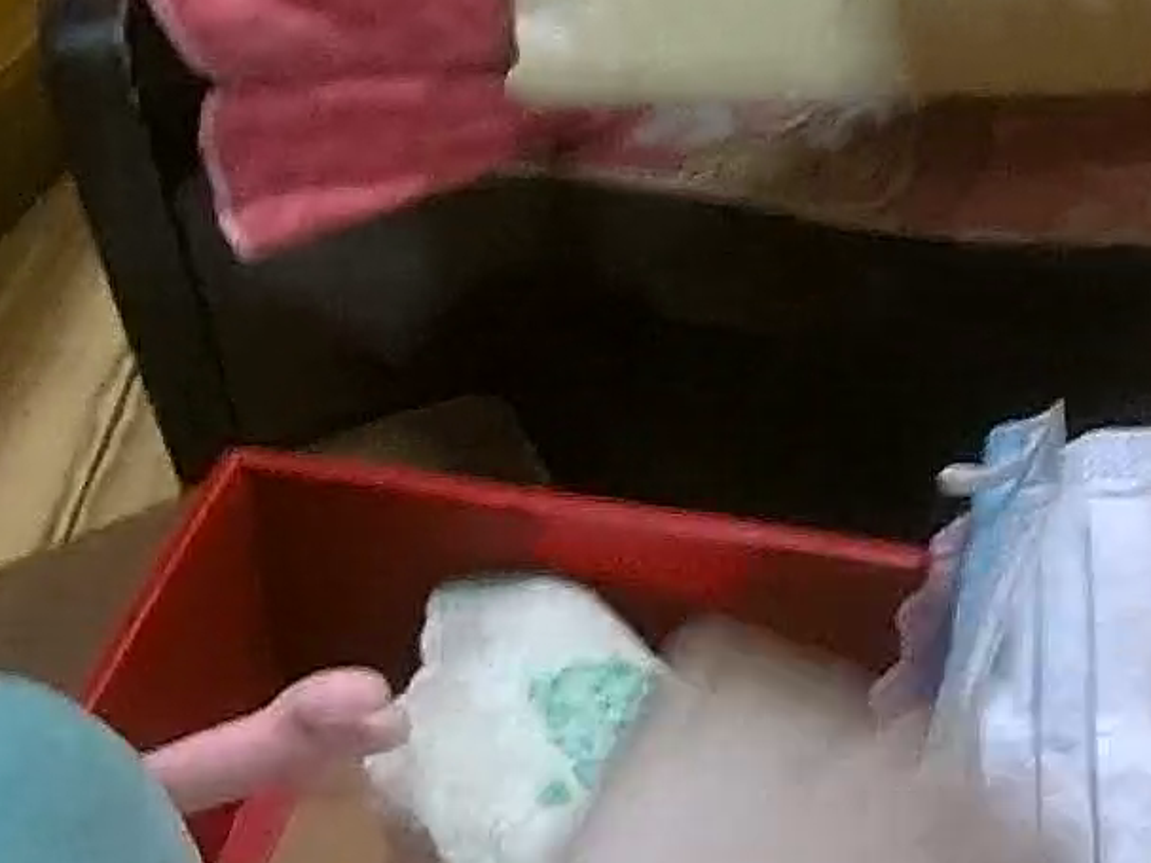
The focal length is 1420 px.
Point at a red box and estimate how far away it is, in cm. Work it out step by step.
Location: (302, 560)
Edges: (135, 604), (815, 532)
Size in the image = sqrt((815 - 135)^2 + (604 - 532)^2) = 684 px
Actual size ≈ 13.6 cm
Depth = focal length * actual size / size in the image = 1420 * 13.6 / 684 = 28.2 cm
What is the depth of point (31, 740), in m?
0.173
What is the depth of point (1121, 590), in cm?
23.6
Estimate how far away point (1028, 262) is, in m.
0.378
